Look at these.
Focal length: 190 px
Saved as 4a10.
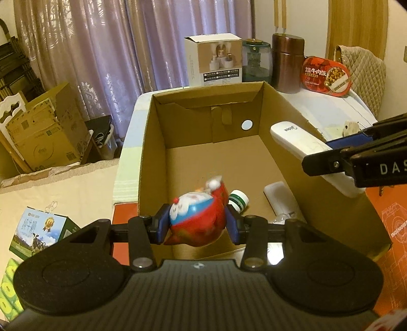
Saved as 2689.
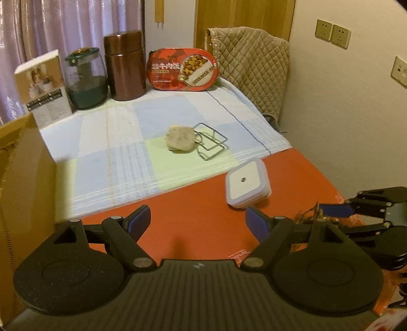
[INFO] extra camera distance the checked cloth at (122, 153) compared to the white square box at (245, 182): 0.084 meters.
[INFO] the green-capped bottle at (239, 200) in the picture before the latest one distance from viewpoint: 0.258 meters.
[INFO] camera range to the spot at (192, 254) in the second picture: 0.221 meters.
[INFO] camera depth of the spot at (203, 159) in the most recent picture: 0.342 meters.
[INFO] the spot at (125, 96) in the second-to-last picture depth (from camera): 1.418 meters.
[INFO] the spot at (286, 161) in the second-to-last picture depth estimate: 0.297 meters.
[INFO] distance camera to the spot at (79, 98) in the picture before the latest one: 1.321 meters.
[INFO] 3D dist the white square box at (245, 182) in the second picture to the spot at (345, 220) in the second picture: 0.207 meters.
